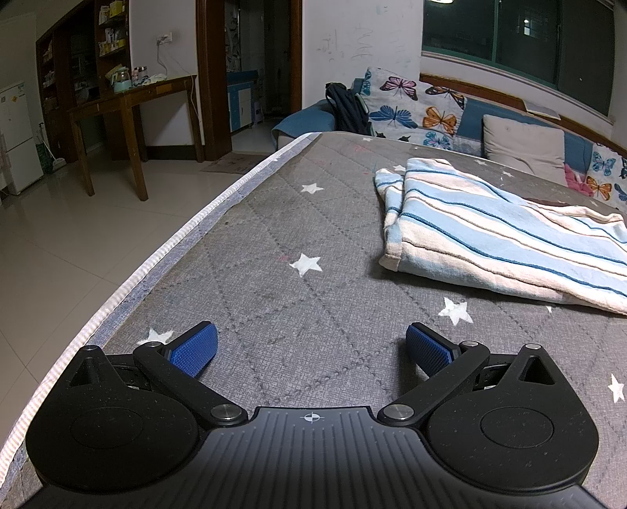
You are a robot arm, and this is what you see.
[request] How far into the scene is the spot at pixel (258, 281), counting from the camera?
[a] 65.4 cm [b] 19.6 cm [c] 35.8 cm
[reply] [b]
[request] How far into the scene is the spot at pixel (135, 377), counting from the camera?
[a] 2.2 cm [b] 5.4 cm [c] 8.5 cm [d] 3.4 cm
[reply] [c]
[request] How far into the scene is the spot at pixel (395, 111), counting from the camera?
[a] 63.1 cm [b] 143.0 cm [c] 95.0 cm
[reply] [b]
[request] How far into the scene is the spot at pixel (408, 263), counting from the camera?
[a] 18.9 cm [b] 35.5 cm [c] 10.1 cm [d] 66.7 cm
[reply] [a]
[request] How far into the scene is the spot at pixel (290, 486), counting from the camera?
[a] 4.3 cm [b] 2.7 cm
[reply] [a]
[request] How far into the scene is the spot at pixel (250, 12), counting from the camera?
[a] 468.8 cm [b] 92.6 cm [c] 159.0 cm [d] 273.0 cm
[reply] [d]
